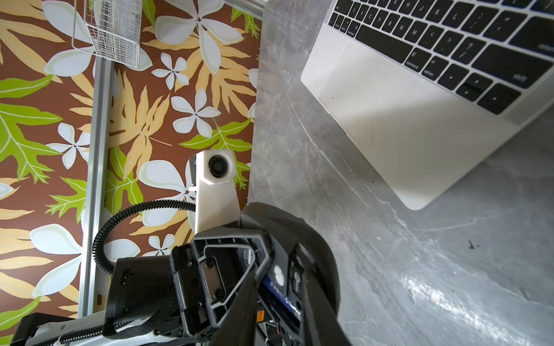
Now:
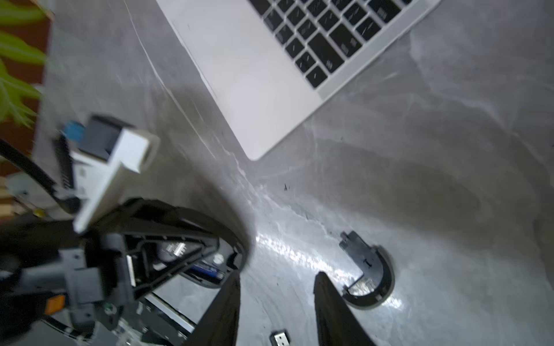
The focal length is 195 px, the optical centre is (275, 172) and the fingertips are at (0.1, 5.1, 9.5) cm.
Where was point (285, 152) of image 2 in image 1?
[462, 198]
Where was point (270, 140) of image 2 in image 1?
[438, 184]
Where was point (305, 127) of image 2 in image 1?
[492, 164]
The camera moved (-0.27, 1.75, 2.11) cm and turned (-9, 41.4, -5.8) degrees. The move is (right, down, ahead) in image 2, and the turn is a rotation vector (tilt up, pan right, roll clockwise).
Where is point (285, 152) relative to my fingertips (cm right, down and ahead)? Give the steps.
Match in image 1: (462, 198)
Lens distortion: small, but non-square pixels can throw off triangulation
Estimated depth ≈ 20.7 cm
Right of the camera = (x - centre x) * depth / focal length = (285 - 275) * 20.7 / 195 = 1.1 cm
Down from the camera = (y - centre y) * depth / focal length = (152 - 172) * 20.7 / 195 = -2.1 cm
Offset = (right, down, depth) - fingertips = (1.1, -2.1, 20.7) - (0.1, 5.1, 9.5) = (1.0, -7.2, 11.2) cm
Between the fingers? no
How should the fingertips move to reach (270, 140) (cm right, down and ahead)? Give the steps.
Match in image 1: (438, 184)
Lens distortion: small, but non-square pixels can throw off triangulation
Estimated depth ≈ 20.6 cm
Right of the camera ≈ -0.6 cm
Down from the camera ≈ -3.2 cm
Offset = (right, down, depth) - fingertips = (-0.6, -3.2, 20.6) - (0.1, 5.1, 9.5) = (-0.7, -8.3, 11.1) cm
Between the fingers? no
